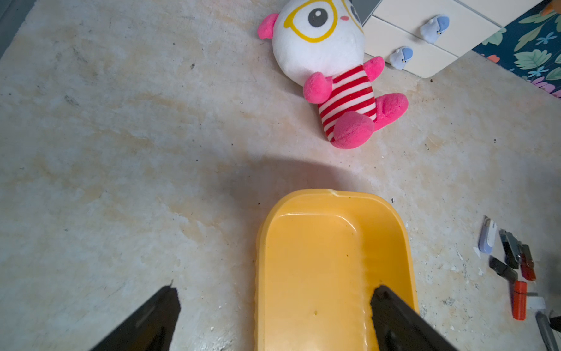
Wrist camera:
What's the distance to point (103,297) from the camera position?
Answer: About 190mm.
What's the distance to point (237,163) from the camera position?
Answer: About 253mm.
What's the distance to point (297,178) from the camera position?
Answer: About 272mm.
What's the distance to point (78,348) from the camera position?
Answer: About 178mm.
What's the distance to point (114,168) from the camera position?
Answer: About 215mm.
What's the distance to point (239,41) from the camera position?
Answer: About 291mm.
